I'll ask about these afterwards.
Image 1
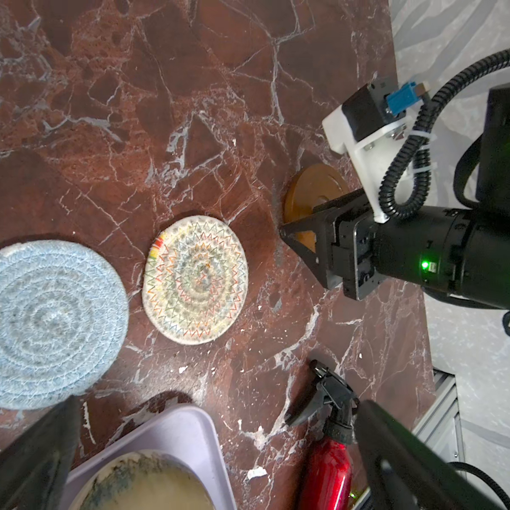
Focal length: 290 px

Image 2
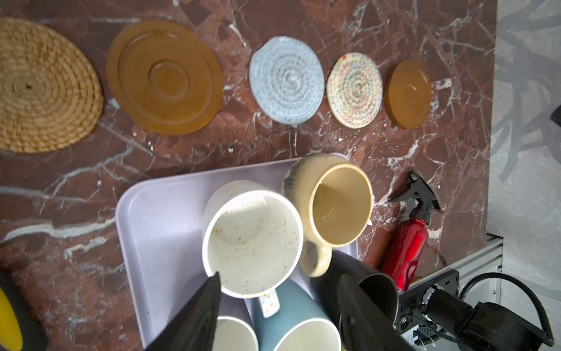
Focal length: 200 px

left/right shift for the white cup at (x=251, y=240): left by 34 millimetres
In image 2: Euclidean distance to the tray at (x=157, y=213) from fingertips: 188 millimetres
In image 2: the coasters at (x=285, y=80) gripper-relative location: right by 12 millimetres, up by 75 millimetres, forward by 227 millimetres
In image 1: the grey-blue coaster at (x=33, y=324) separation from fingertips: 152 millimetres
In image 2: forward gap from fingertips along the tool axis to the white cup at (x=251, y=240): 135 millimetres
